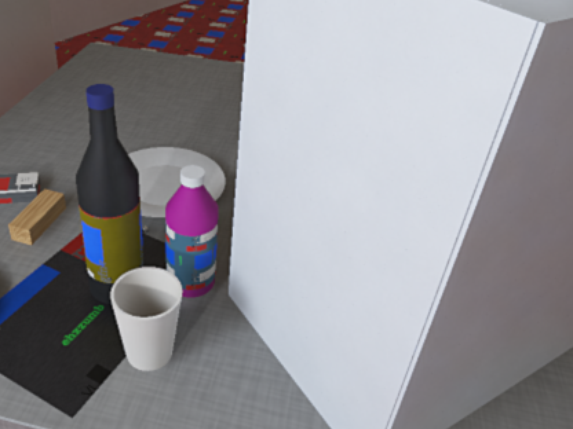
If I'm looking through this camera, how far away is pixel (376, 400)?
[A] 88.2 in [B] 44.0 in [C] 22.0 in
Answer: C
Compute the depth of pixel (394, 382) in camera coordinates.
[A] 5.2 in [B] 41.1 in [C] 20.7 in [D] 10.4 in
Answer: C
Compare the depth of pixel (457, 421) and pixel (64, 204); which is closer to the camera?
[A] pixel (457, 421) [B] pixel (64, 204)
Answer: A
